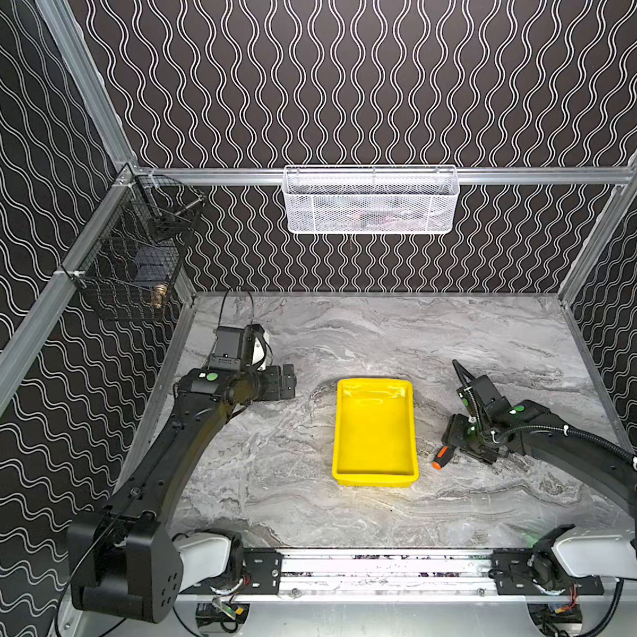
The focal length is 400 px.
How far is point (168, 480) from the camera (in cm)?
45.1
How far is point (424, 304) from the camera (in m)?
1.213
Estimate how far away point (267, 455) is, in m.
0.909
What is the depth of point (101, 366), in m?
0.854
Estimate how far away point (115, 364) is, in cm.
91.0
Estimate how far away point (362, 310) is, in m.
1.196
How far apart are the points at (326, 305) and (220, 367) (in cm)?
60.6
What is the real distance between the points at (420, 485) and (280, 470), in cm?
31.3
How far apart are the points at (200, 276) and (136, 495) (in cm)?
90.1
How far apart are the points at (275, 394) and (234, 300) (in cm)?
57.5
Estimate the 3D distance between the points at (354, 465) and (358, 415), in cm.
12.7
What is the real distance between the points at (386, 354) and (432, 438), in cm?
26.4
